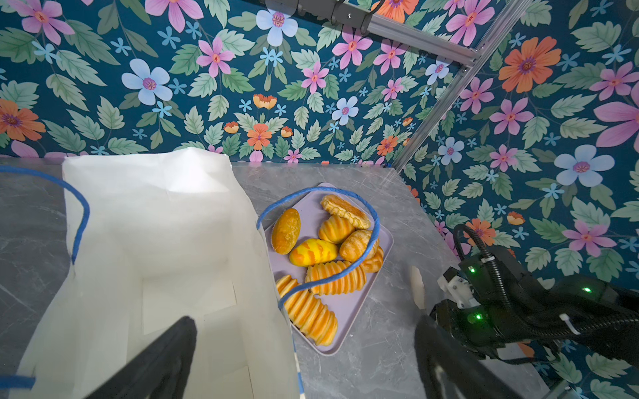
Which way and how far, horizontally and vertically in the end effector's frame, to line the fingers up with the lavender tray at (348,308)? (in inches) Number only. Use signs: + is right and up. [3.7, -13.0]
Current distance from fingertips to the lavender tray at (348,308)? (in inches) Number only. 17.4
